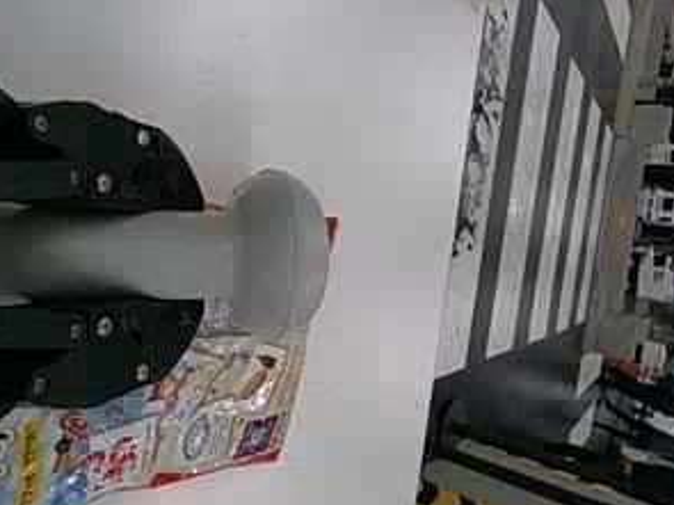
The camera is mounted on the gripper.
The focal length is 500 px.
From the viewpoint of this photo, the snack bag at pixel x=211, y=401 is 26 centimetres away.
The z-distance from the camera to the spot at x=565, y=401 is 552 centimetres.
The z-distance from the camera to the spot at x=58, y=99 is 23 centimetres.
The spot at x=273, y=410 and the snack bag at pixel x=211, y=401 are 5 centimetres apart.
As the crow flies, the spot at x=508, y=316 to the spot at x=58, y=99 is 339 centimetres.
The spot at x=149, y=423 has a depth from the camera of 24 centimetres.
